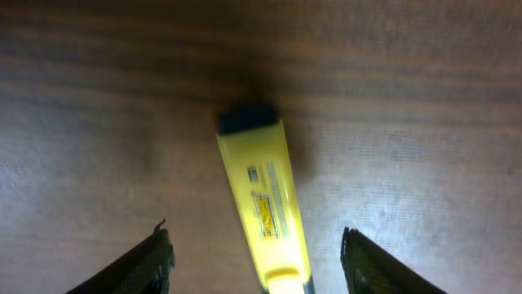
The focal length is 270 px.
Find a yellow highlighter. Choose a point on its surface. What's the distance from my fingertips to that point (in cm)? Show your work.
Where the fingertips would meet: pixel (258, 243), depth ≈ 9.5 cm
Yellow highlighter: pixel (250, 135), depth ≈ 9.5 cm
Forward = object depth − fingertip depth = 9.5 − 9.5 = 0.0 cm
Right of the fingertips ≈ -0.3 cm
Down from the fingertips ≈ -3.8 cm
Total distance = √(forward² + right² + down²) = √(0.0² + (-0.3)² + (-3.8)²) = 3.8 cm
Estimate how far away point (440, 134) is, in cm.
11.1
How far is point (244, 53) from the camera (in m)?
0.10
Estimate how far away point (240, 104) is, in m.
0.11
